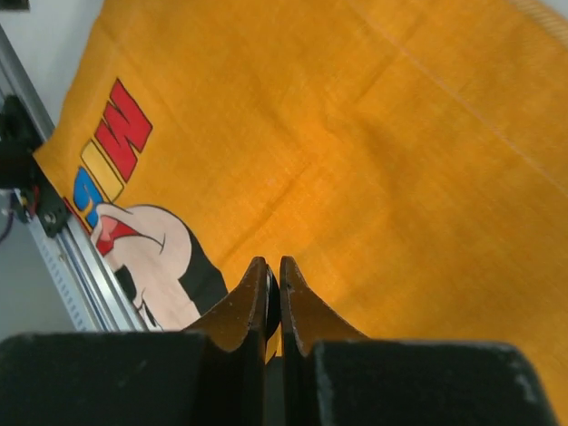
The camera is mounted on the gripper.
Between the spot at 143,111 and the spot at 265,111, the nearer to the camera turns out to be the spot at 265,111.
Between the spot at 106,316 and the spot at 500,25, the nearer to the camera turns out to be the spot at 500,25.
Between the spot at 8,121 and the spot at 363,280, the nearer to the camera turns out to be the spot at 363,280.
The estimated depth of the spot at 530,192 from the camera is 18 centimeters.
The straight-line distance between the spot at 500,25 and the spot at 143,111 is 29 centimeters.
